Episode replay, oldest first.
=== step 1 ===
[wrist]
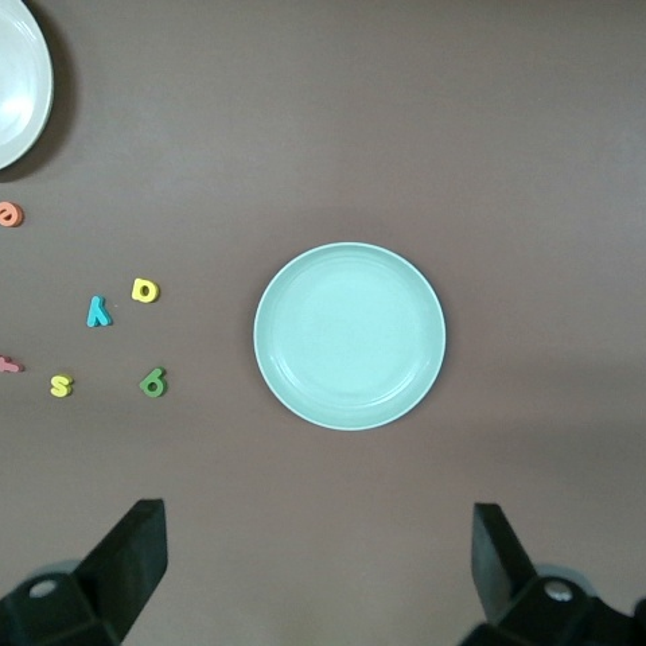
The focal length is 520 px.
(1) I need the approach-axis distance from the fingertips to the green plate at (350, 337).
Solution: Still 400 millimetres.
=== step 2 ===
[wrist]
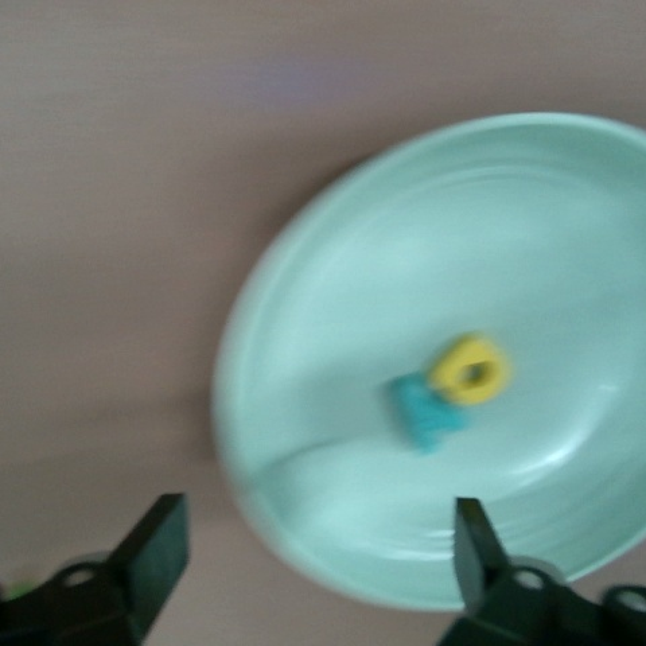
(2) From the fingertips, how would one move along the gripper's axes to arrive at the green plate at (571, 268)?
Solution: That's 92 millimetres to the right, 77 millimetres up and 42 millimetres forward.
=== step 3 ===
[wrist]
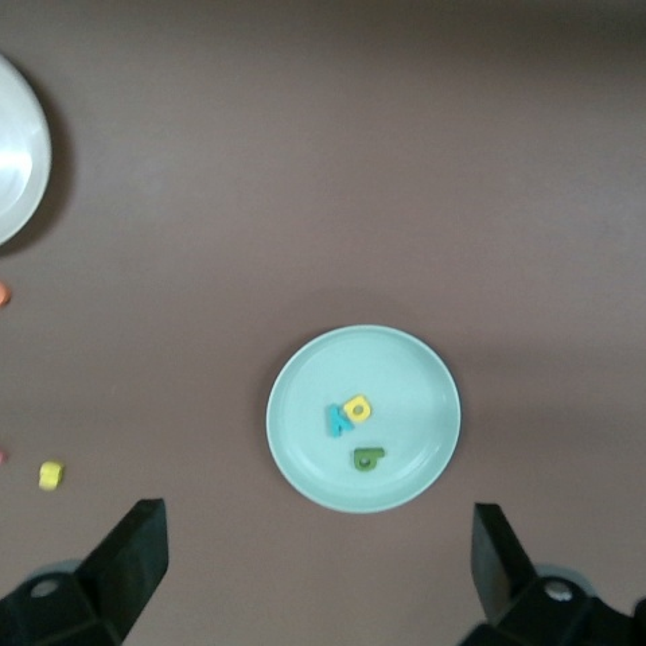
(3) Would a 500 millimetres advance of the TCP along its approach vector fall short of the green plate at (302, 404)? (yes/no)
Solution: No.
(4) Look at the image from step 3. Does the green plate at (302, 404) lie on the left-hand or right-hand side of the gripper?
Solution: Left!
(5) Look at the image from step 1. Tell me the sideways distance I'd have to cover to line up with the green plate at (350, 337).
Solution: Around 6 millimetres to the right.
